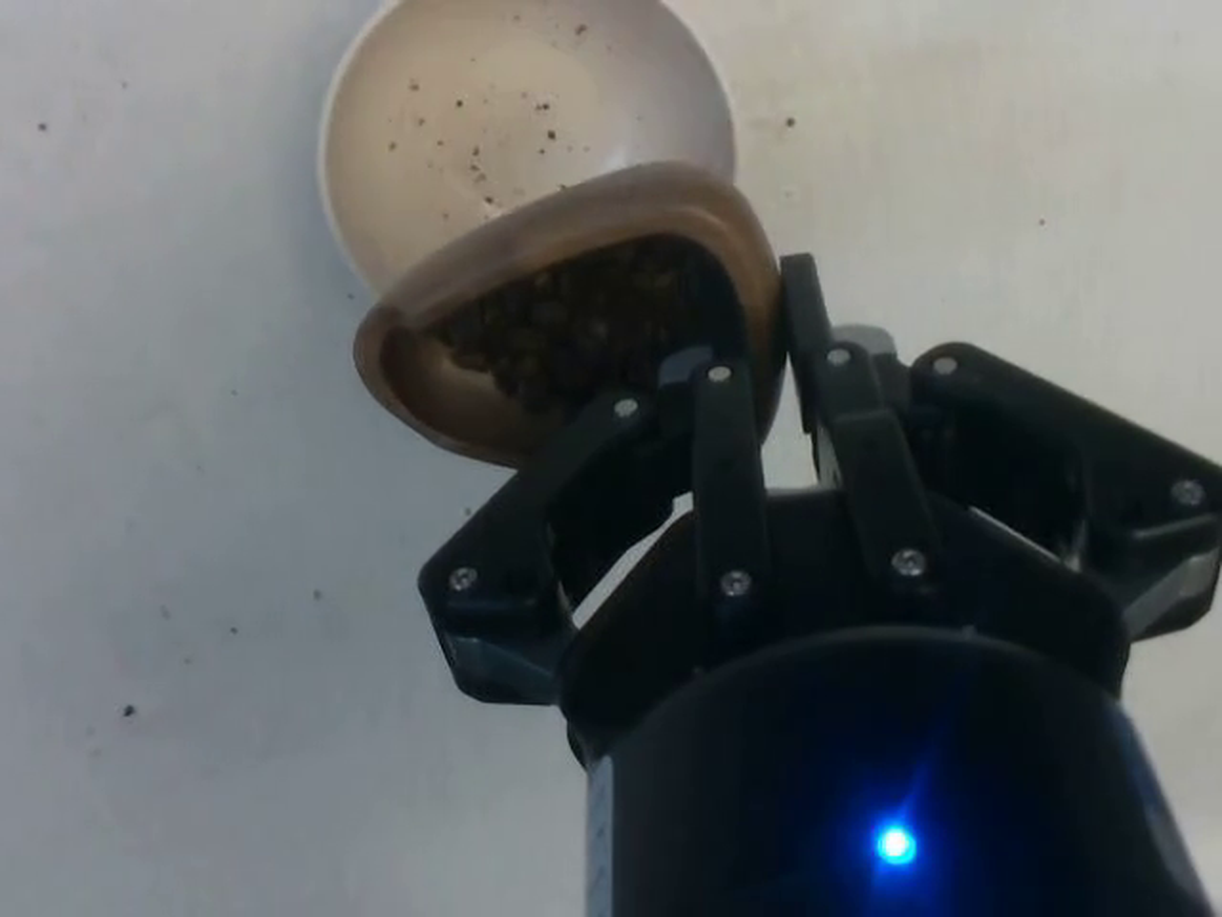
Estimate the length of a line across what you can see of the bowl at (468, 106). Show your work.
Real size ≈ 11.5 cm
Opposite edges: (319, 171), (698, 47)
Apparent size = √((698 - 319)² + (171 - 47)²) = 399 px
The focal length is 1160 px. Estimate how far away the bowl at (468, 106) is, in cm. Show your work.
Depth = focal length · real size / apparent size = 1160 · 11.5 / 399 = 33.4 cm
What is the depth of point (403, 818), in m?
0.547
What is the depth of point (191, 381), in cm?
41.0
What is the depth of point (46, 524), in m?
0.437
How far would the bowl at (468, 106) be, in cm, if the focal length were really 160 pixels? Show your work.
Depth = focal length · real size / apparent size = 160 · 11.5 / 399 = 4.6 cm
